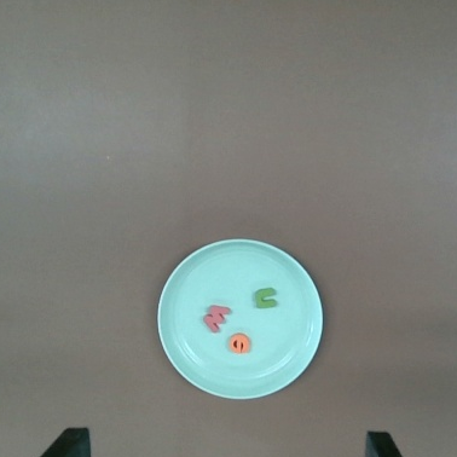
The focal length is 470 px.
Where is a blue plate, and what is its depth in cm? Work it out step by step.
Pixel: (244, 276)
Opposite edges: (158, 319), (322, 319)
Apparent span = 322 - 158 = 164 px
Actual span ≈ 19.9 cm
Depth = focal length · actual span / apparent span = 470 · 19.9 / 164 = 57.0 cm
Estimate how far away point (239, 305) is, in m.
0.582
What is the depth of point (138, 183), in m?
0.564
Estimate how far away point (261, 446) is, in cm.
61.5
